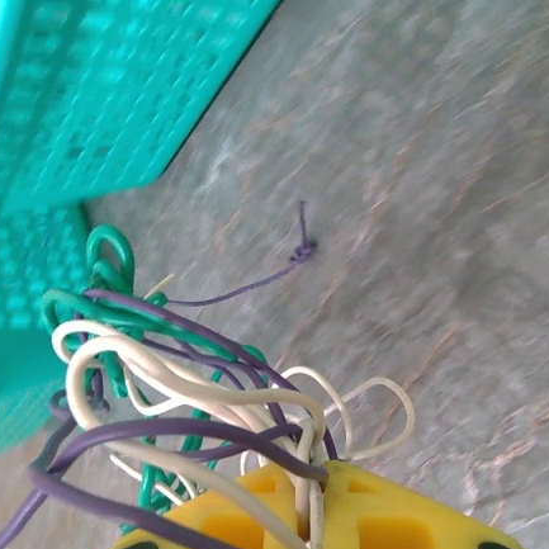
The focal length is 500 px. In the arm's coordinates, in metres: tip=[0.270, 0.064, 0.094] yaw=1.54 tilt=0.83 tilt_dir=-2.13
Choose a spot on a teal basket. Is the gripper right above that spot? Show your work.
Teal basket: pixel (45, 104)
Going straight down, the gripper lands at: (499, 401)
Offset right in the image ≈ -0.122 m
Offset up in the image ≈ 0.095 m
Image right, in the arm's axes = (cos(yaw), sin(yaw)) = (cos(1.54), sin(1.54)) = (0.031, 1.000)
Image up, in the arm's axes = (-sin(yaw), cos(yaw)) = (-1.000, 0.031)
Move = offset right × image right + offset up × image up = -0.122 × (0.031, 1.000) + 0.095 × (-1.000, 0.031) = (-0.099, -0.119) m
New position = tip + move = (0.270, 0.064) + (-0.099, -0.119) = (0.171, -0.055) m
Distance to move = √((-0.099)² + (-0.119)²) = 0.155 m
Lined up (within 0.02 m)? 0.155 ≥ 0.02, so no
